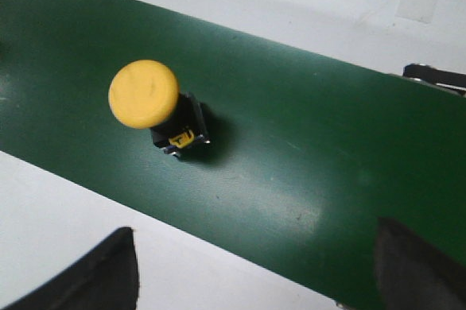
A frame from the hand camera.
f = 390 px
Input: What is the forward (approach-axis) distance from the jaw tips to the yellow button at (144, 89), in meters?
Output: ~0.093 m
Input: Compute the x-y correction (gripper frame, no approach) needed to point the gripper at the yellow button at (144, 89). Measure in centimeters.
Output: 5.7 cm to the left / 2.9 cm up
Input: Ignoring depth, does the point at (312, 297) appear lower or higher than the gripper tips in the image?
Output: lower
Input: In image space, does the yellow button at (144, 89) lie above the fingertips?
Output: yes
